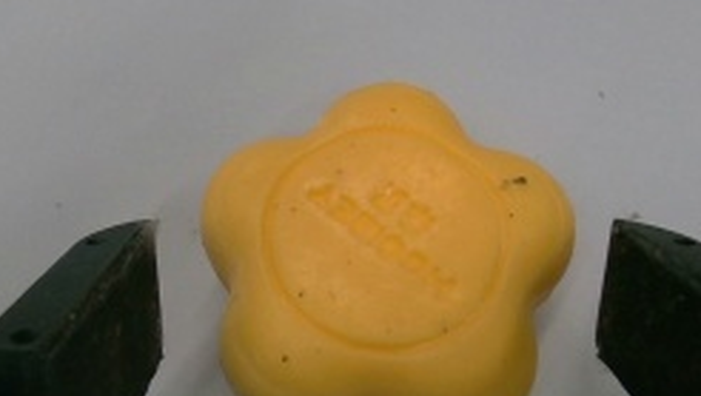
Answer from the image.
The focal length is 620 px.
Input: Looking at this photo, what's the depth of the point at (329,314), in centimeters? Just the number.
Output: 9.4
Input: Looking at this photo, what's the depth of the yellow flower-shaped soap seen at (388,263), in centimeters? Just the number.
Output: 9.8
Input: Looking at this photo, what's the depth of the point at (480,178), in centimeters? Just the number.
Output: 10.5
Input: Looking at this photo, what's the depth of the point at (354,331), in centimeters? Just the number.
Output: 9.3
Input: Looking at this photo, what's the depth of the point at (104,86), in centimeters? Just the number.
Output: 15.3
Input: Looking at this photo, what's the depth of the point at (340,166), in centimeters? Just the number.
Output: 10.5
